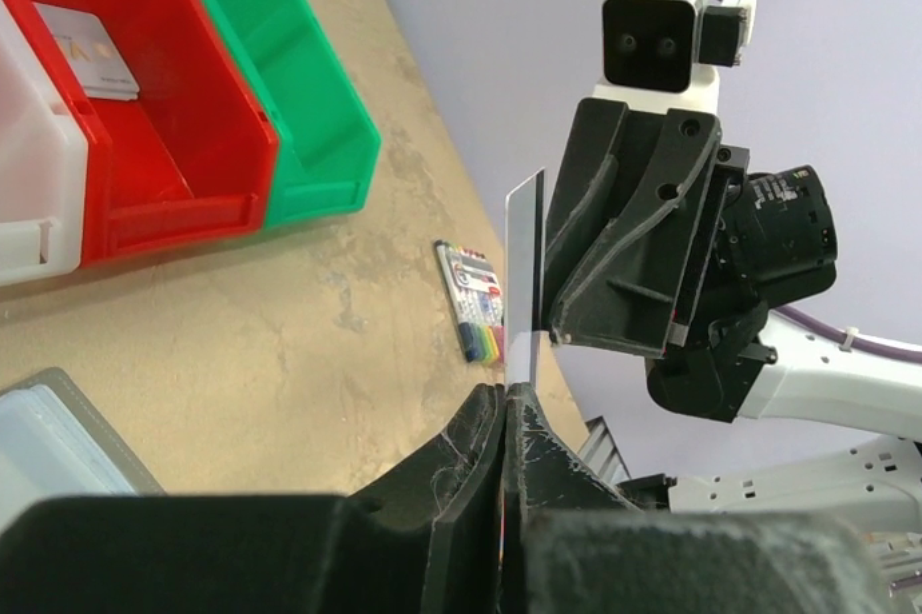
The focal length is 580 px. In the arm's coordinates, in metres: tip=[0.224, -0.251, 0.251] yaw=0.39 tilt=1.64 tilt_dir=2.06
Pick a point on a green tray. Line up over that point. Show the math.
Green tray: at (258, 7)
Where the gripper would land: (42, 612)
Error right in the picture: about -0.120 m, ignoring height (the point only appears right of the landing spot because of the viewpoint)
Error up in the picture: about 0.380 m
Picture right, in the arm's axes = (cos(yaw), sin(yaw)) = (cos(0.39), sin(0.39)) = (0.925, 0.380)
Picture up, in the arm's axes = (-sin(yaw), cos(yaw)) = (-0.380, 0.925)
Move = error right * picture right + error up * picture up = -0.120 * (0.925, 0.380) + 0.380 * (-0.380, 0.925) = (-0.255, 0.306) m
Goal = tip + move = (0.224, -0.251) + (-0.255, 0.306) = (-0.031, 0.055) m
Length of the move = sqrt((-0.255)^2 + 0.306^2) = 0.398 m
Lined up to begin with (within 0.02 m)? 0.398 >= 0.02, so no
